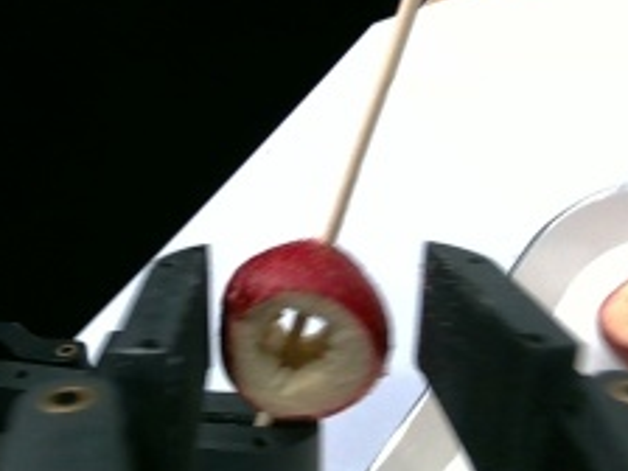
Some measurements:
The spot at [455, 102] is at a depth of 14 inches.
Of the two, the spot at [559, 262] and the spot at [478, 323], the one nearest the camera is the spot at [478, 323].
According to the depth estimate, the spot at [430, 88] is 16 inches from the camera.
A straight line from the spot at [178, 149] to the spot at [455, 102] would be 42 inches long.
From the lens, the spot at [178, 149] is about 53 inches away.
